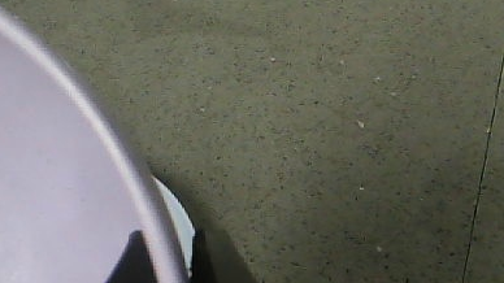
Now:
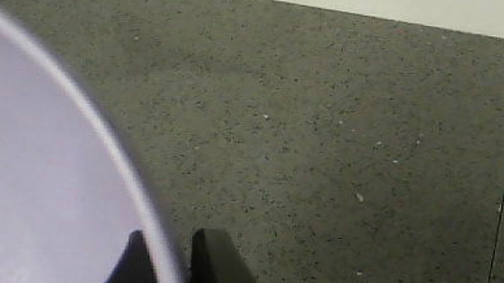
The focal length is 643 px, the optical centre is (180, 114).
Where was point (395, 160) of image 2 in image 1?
[392, 92]
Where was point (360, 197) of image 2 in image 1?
[361, 125]
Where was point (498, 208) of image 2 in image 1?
[486, 130]
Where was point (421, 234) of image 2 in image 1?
[417, 153]
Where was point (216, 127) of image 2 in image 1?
[226, 70]
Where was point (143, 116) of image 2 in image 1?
[158, 62]
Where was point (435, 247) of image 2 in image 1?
[430, 164]
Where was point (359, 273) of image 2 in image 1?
[361, 188]
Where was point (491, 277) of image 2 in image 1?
[481, 187]
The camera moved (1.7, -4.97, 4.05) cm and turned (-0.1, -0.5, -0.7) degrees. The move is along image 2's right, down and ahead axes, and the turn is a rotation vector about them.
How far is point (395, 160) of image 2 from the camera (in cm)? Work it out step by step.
Match in image 1: (392, 92)
Lens distortion: small
With the camera's turn undone = (392, 92) rotated by (0.1, 0.5, 0.7) degrees = (399, 93)
Shift in y = 93 - 160 = -67 px
Pixels from centre = 93 - 114 = -21 px
Depth = (focal length · move down - pixels from centre · move ahead) / shift = (643 · (-4.97) - (-21) · 4.05) / (-67) = (-3195.71 - (-85.05)) / (-67) = -3110.66 / (-67) = 46.4 cm
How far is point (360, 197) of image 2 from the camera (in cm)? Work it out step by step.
Match in image 1: (361, 125)
Lens distortion: small
With the camera's turn undone = (361, 125) rotated by (0.1, 0.5, 0.7) degrees = (367, 126)
Shift in y = 126 - 197 = -71 px
Pixels from centre = 126 - 114 = 12 px
Depth = (focal length · move down - pixels from centre · move ahead) / shift = (643 · (-4.97) - 12 · 4.05) / (-71) = (-3195.71 - 48.6) / (-71) = -3244.31 / (-71) = 45.7 cm
